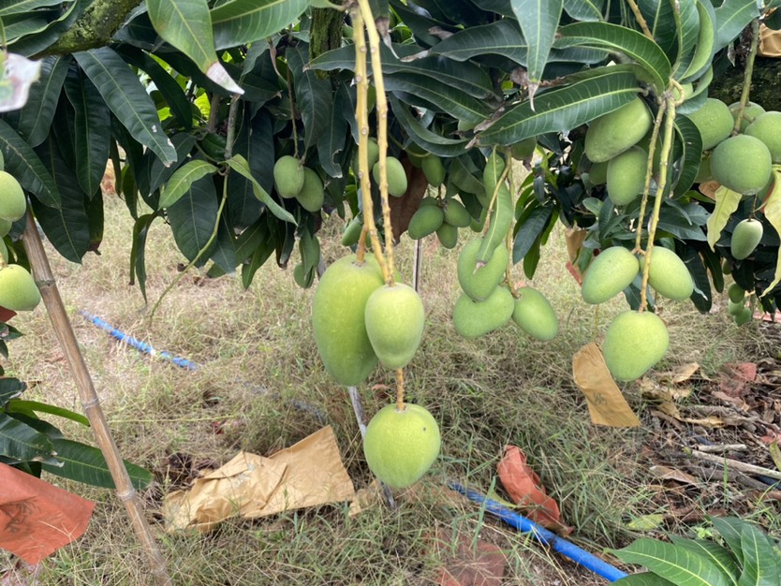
Length of the mango leaf at pixel <418, 65> (centimetres)?
21.6 centimetres

I'm about to grab the dark green leaf at pixel <563, 109>. How wide is it (centimetres)?
4.6 centimetres

I want to know how far the mango leaf at pixel <418, 65> is from the camera. [centimetres]
103.5 centimetres

